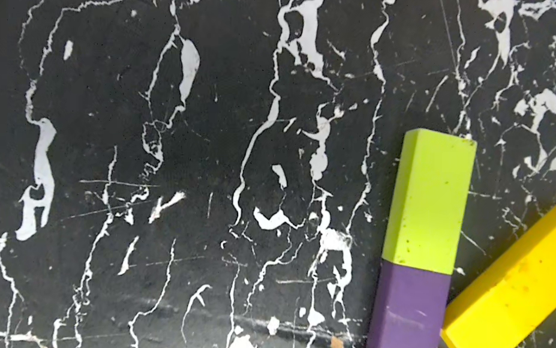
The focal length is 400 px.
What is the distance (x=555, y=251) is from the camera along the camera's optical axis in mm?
198

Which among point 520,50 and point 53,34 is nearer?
point 53,34

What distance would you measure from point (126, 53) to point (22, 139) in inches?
2.34

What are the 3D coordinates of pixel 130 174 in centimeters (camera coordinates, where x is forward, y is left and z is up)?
(18.5, 6.9, -0.1)

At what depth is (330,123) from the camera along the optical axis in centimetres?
20.0

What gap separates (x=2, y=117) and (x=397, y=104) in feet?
0.607

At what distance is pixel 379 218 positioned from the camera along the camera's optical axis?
7.94 inches

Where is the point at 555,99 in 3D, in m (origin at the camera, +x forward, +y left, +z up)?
(0.217, -0.144, 0.035)

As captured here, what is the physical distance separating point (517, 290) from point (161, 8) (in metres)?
0.210

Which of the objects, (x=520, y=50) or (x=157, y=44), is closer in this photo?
(x=157, y=44)

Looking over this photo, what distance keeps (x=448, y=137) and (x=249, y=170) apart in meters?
0.094

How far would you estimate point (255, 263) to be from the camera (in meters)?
0.192

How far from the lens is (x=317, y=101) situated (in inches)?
7.83

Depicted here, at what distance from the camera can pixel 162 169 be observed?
0.188 m

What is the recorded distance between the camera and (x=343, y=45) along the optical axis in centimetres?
20.2

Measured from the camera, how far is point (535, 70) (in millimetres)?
216

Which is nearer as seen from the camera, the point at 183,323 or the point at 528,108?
the point at 183,323

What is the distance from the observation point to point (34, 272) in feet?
0.585

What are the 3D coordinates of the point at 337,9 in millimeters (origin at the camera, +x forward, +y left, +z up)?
(202, -28, 74)

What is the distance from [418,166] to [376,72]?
0.159 ft

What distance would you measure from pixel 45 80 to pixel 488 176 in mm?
218
